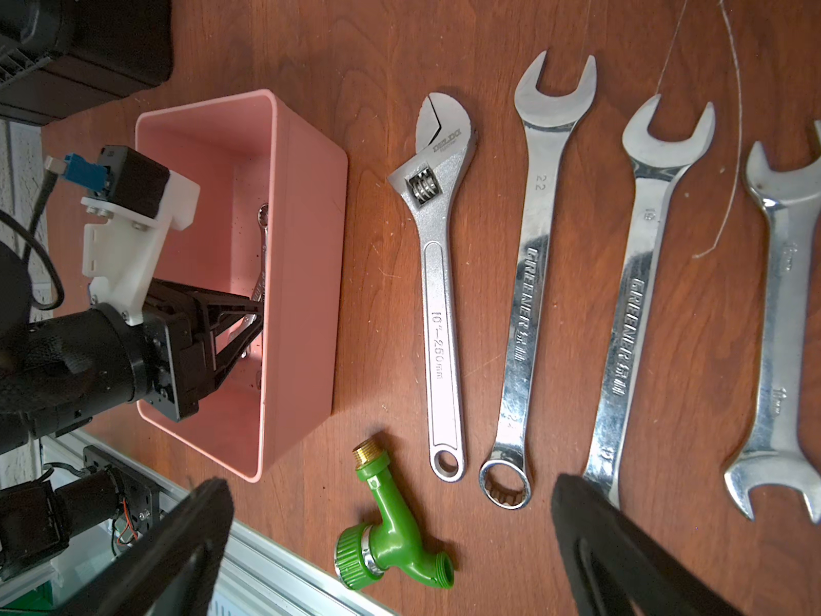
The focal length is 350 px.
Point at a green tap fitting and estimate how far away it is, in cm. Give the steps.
Pixel: (371, 548)
Edge pixels: (334, 558), (410, 512)
Size in pixels = sqrt((410 - 334)^2 + (558 - 512)^2) = 89 px
Real size: about 6.8 cm
Distance from the camera = focal length * real size / size in pixels = 350 * 6.8 / 89 = 26.7 cm
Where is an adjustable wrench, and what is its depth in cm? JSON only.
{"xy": [426, 180], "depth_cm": 22.8}
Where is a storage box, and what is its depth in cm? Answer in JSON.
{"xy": [237, 144], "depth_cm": 29.0}
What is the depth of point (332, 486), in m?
0.306
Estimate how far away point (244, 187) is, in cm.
32.6
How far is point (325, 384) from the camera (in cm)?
27.8
